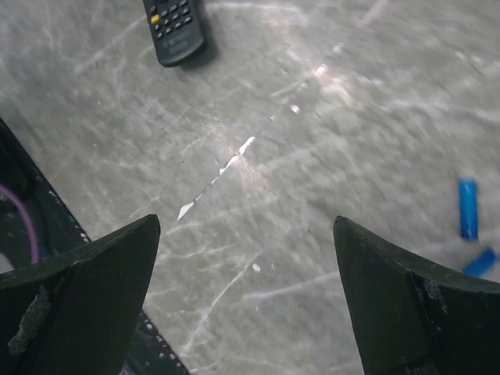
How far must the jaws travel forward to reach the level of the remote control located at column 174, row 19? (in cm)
18.9 centimeters
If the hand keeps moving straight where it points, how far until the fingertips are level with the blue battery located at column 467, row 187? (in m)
0.054 meters
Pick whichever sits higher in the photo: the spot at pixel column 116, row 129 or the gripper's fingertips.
the spot at pixel column 116, row 129
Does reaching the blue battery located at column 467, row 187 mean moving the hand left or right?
right
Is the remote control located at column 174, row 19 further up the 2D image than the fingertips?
yes
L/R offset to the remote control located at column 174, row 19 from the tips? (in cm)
left: 6.4 centimeters
